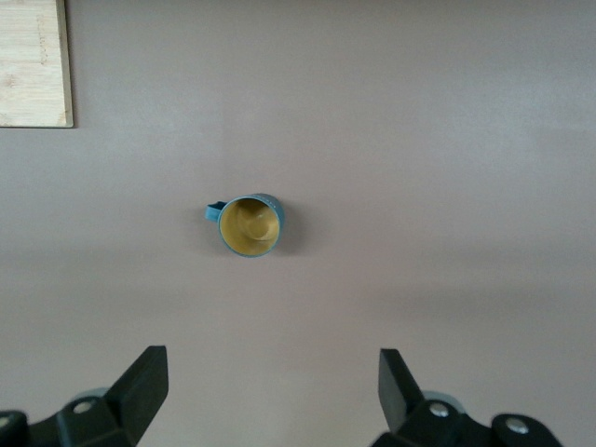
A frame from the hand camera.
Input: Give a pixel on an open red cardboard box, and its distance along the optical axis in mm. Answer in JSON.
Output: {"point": null, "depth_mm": null}
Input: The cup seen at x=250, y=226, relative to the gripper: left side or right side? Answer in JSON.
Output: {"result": "left"}
